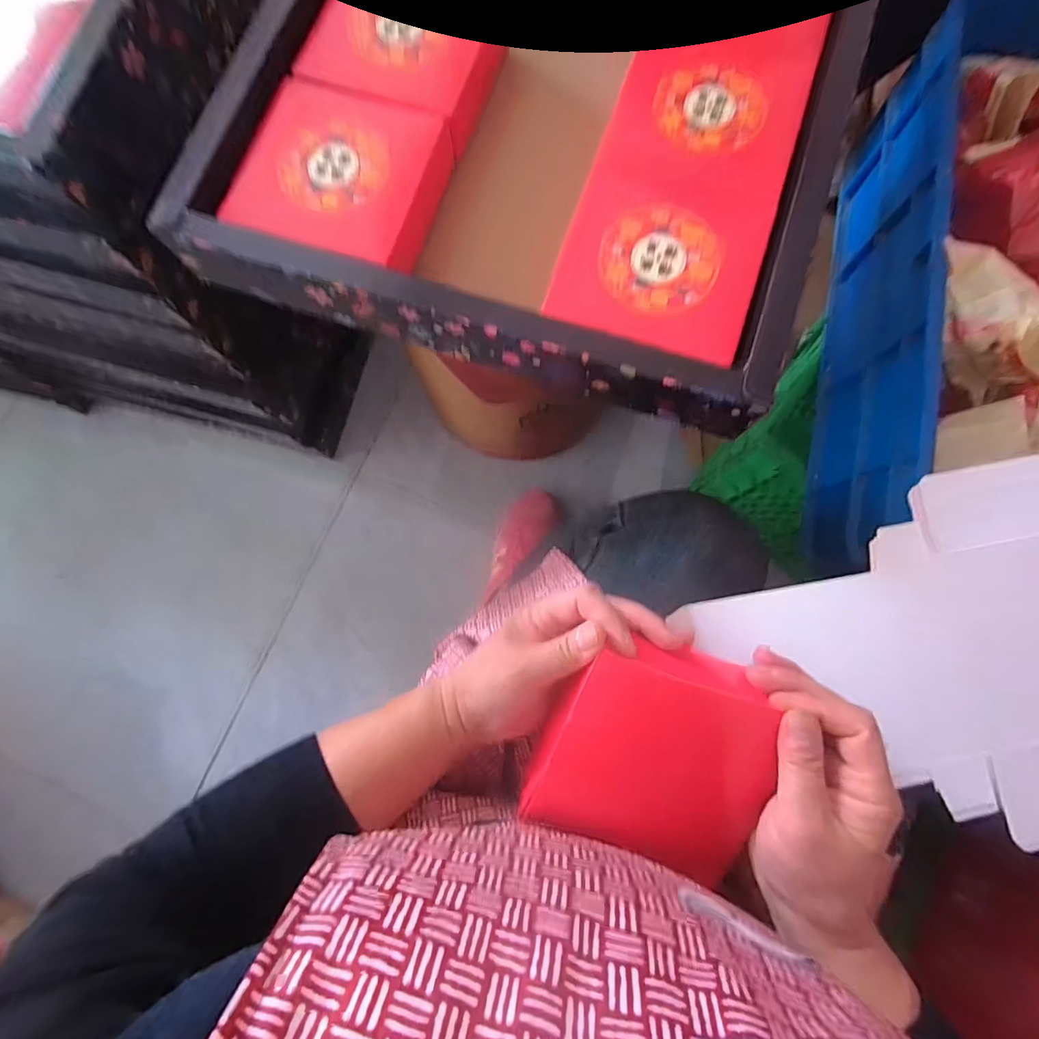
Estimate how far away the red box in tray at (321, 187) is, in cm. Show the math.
Opposite edges: (249, 148), (440, 202)
True span ≈ 14.7 cm
Apparent span = √((440 − 249)² + (202 − 148)²) = 198 px
Focal length ≈ 480 px
Depth = focal length × true span / apparent span = 480 × 14.7 / 198 = 35.6 cm
